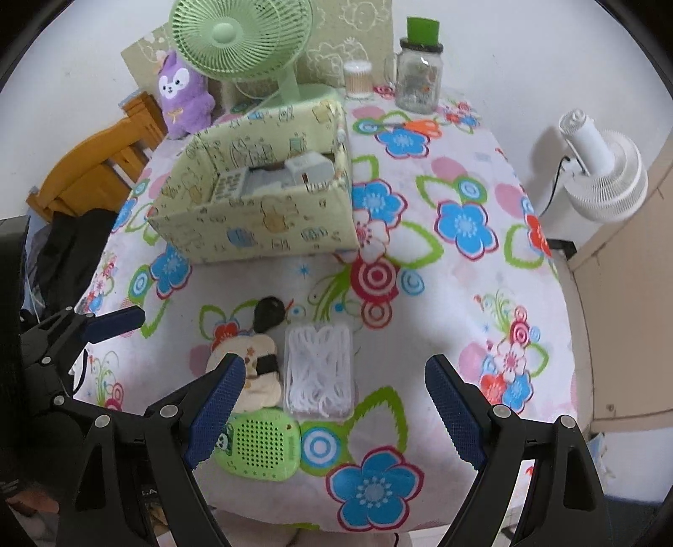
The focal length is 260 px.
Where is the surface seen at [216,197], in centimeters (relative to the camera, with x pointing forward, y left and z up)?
(29.4, 15.1, 11.7)

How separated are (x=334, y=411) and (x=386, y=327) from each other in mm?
91

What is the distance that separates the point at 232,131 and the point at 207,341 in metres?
0.253

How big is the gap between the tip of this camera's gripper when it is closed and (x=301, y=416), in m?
0.112

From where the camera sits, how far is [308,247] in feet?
0.819

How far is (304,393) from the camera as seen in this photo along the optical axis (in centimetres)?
20.4

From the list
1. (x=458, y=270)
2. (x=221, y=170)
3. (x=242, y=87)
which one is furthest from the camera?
(x=242, y=87)

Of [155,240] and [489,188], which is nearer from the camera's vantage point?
[489,188]

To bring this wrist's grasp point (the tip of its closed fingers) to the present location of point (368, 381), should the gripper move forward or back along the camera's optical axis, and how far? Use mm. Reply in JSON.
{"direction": "forward", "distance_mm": 90}

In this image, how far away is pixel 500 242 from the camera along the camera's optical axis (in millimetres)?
258

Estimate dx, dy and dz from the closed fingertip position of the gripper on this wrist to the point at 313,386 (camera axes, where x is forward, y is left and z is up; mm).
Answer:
(76, 19, -46)

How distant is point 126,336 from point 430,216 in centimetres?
42.2

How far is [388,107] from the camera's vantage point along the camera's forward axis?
388 millimetres

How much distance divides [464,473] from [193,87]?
72.1cm

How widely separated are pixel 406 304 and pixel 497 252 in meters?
0.131

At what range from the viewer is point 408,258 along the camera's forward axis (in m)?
0.262

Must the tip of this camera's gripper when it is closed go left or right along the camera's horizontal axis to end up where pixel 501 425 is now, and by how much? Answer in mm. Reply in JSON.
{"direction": "right", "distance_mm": 51}

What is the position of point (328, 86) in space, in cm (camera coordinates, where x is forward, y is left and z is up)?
(40.8, 1.3, 40.9)

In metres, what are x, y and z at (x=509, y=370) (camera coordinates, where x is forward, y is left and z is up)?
(0.204, -0.172, -0.081)

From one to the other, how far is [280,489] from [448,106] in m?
0.644

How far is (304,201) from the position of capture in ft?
0.632

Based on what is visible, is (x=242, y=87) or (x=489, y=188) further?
(x=242, y=87)

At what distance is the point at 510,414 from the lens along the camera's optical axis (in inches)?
2.51

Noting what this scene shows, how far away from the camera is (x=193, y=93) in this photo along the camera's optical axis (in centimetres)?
35.2

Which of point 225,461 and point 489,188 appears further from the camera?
point 489,188

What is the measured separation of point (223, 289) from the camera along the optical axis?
272 mm

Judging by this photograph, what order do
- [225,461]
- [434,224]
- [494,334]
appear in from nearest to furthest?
[225,461], [494,334], [434,224]
